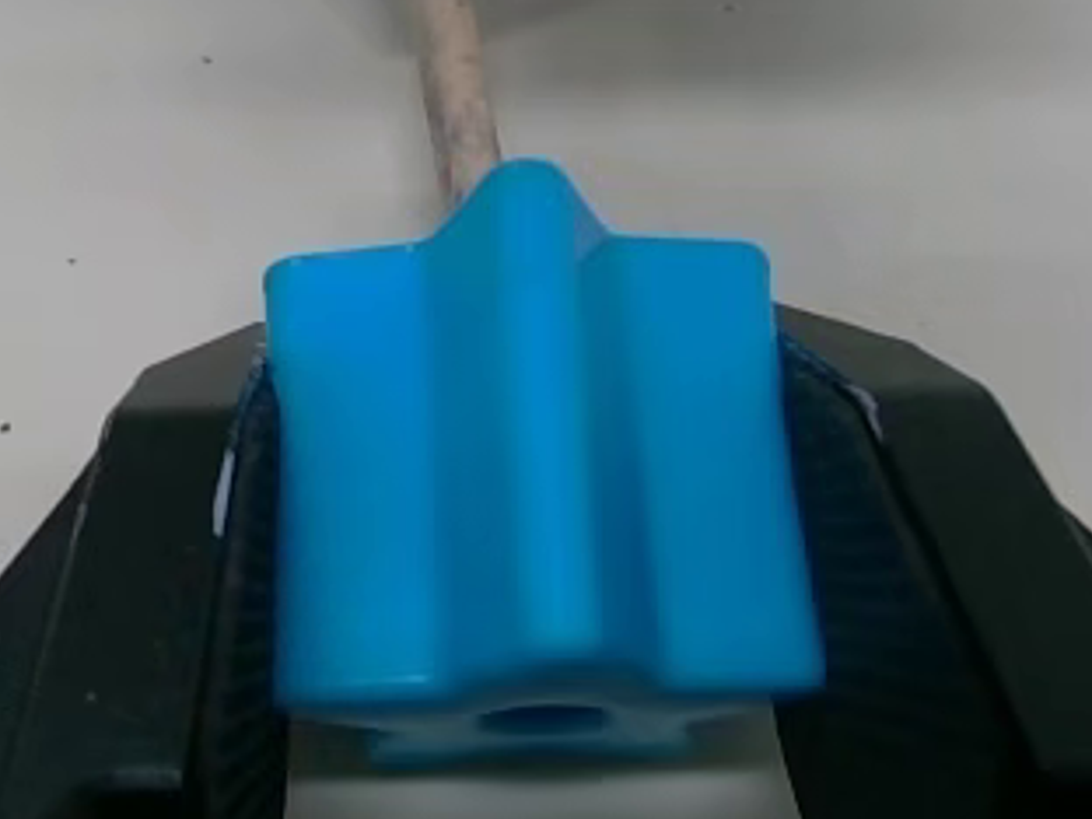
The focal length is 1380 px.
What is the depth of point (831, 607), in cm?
7.4
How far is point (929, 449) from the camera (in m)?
0.071
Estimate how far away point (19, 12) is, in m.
0.127
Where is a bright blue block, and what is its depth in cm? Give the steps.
Position in the image: (544, 474)
Endpoints: (522, 158), (550, 696)
Size in pixels = sqrt((550 - 522)^2 + (696 - 158)^2) = 539 px
Real size: about 3.0 cm
Depth = focal length * real size / size in pixels = 1380 * 3.0 / 539 = 7.7 cm
